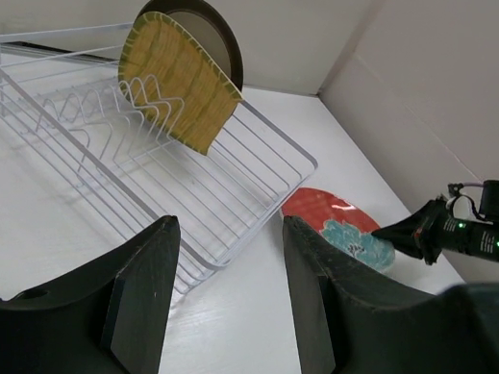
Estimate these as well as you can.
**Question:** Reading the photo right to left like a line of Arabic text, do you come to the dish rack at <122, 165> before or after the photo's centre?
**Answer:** after

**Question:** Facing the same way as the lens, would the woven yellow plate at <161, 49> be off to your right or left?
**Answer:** left

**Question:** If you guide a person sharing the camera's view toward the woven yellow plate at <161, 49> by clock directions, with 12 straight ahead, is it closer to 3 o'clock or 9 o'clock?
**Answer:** 9 o'clock

